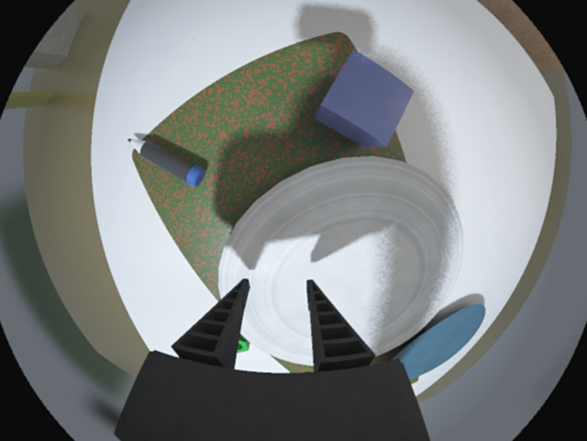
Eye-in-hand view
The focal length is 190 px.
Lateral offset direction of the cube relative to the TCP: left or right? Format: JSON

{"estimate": "right"}

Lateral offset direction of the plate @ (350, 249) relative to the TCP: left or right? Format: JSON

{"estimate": "right"}

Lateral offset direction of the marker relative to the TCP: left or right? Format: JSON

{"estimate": "left"}

